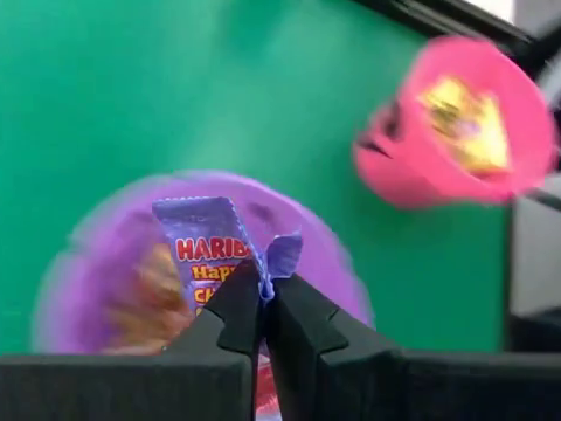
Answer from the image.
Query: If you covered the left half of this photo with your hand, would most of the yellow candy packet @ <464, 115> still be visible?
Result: yes
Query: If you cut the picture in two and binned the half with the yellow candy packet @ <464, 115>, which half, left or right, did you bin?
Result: right
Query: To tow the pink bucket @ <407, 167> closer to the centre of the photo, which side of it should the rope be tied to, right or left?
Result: left
